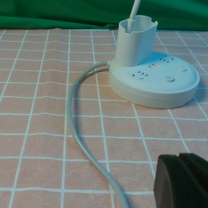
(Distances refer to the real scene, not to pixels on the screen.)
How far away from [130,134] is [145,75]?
10.3 centimetres

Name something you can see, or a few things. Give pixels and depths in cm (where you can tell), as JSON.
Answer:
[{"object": "lamp", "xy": [153, 83], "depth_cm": 38.1}, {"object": "cord", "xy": [72, 126]}]

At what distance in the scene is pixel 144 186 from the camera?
27.6cm

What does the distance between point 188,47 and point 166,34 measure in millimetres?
69

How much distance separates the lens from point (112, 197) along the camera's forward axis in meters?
0.26

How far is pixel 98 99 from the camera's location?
39.3 cm

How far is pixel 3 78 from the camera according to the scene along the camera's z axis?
16.54 inches

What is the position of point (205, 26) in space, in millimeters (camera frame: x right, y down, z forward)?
(226, -174, 631)

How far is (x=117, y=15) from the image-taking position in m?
0.62

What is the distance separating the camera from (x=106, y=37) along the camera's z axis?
1.919ft

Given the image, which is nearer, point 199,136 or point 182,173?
point 182,173

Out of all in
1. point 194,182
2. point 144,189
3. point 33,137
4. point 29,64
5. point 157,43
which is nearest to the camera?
point 194,182

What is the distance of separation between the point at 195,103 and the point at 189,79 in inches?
1.41

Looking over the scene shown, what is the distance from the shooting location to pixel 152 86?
1.233 feet

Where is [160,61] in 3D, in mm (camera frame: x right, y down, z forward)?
(88, -66, 433)

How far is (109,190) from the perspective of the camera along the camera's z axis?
26.6 cm

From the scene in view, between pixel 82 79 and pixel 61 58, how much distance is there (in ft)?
0.28

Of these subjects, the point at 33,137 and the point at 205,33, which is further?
the point at 205,33
